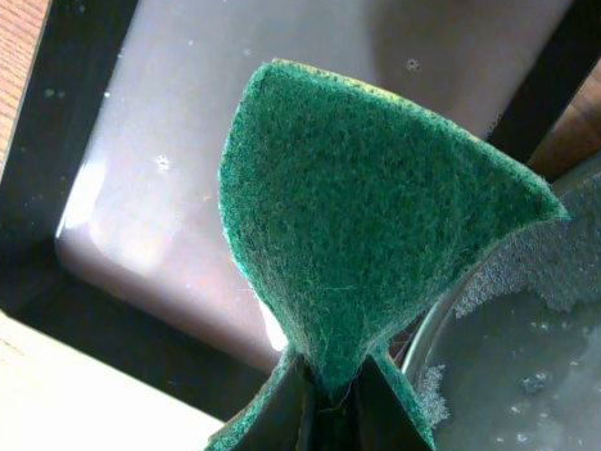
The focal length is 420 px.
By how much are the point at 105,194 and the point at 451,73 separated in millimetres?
182

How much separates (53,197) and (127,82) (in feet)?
0.224

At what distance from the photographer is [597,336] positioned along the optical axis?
20.2 cm

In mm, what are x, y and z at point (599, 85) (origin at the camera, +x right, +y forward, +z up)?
(135, 177, 63)

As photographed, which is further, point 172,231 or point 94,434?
point 94,434

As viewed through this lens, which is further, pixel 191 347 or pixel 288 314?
pixel 191 347

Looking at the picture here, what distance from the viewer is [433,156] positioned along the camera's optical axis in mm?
77

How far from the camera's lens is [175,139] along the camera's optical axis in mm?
212

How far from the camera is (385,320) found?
0.267ft

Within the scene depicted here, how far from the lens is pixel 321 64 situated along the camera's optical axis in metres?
0.192

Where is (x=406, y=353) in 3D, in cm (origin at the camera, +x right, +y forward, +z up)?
(5.6, 21.6, -6.8)

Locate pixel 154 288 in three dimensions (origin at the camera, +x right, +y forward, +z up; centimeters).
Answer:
(-8.0, 23.7, -3.5)

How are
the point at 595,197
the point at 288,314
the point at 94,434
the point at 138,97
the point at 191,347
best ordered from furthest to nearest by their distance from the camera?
the point at 94,434, the point at 191,347, the point at 138,97, the point at 595,197, the point at 288,314

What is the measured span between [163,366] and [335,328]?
6.42 inches

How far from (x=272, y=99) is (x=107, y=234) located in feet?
0.589

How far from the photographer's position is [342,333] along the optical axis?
0.264 feet

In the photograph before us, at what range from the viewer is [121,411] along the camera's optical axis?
0.266 m

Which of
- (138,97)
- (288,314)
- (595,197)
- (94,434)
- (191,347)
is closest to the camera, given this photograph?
(288,314)

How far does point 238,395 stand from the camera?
0.722 ft

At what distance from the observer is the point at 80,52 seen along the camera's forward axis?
185 mm

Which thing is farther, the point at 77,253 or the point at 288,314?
the point at 77,253

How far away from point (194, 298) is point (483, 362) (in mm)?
161
